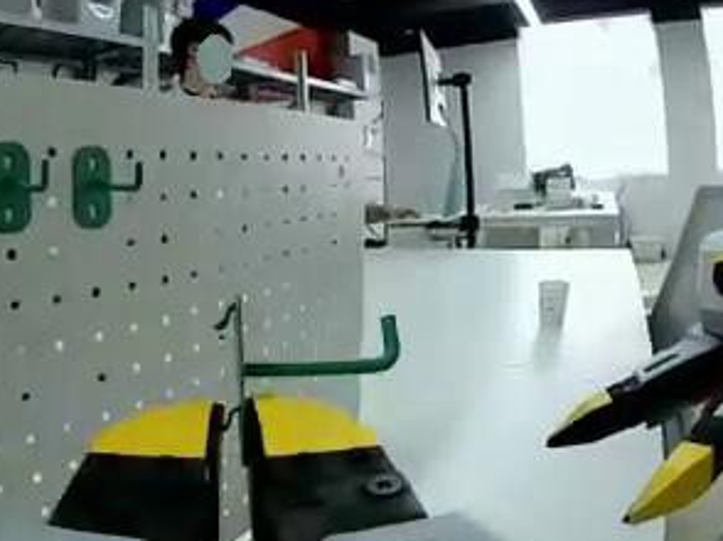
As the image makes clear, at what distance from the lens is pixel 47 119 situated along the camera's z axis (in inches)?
8.51

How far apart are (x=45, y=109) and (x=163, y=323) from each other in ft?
0.495

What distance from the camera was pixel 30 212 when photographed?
0.215 meters

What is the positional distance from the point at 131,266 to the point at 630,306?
3.677ft

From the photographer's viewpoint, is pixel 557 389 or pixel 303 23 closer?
pixel 557 389

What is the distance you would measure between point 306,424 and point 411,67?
557.6 centimetres

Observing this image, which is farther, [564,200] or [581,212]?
[564,200]

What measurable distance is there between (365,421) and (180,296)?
41.8 centimetres

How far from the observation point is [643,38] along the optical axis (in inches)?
184.62

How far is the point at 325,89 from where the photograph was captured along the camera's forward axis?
13.296ft

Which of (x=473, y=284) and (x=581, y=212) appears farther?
(x=581, y=212)

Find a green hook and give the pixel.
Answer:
(328,370)

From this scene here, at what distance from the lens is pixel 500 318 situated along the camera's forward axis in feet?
3.675

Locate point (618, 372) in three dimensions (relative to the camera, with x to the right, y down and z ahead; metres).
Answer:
(0.418, 0.180, 0.757)

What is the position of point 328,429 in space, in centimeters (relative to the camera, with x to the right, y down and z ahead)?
(-0.5, 3.0, 9.5)

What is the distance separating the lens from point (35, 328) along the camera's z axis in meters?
0.226

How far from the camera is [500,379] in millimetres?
788

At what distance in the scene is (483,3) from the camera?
15.742 ft
